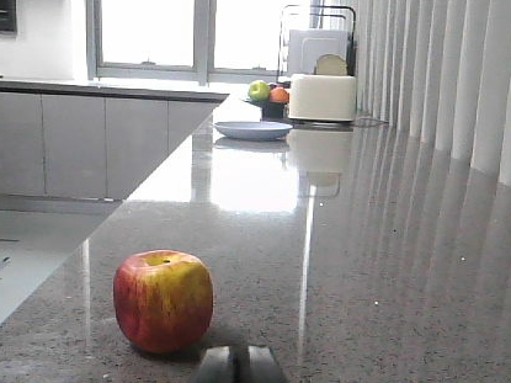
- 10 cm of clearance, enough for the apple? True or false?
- true
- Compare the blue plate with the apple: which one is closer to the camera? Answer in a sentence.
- The apple is closest.
